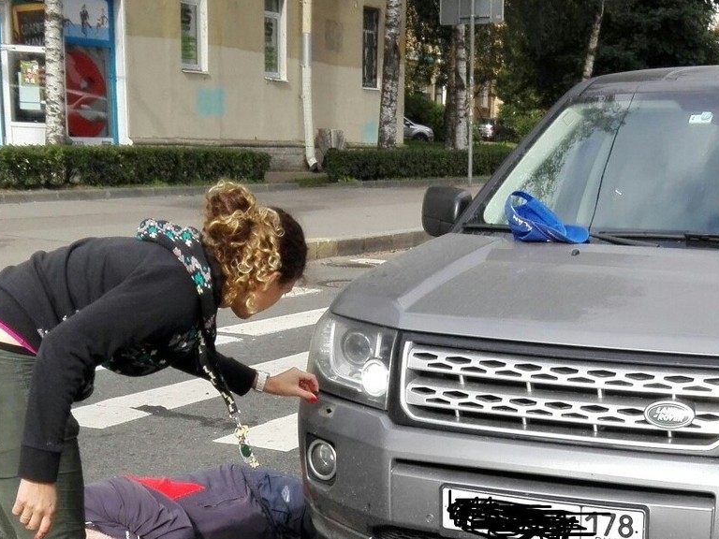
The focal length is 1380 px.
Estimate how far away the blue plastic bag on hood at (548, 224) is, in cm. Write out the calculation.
Edges: (509, 194), (586, 242)
Actual size ~ 31.2 cm
Size in the image = sqrt((586 - 509)**2 + (242 - 194)**2) = 91 px
Distance from the camera = focal length * actual size / size in the image = 1380 * 31.2 / 91 = 473.1 cm
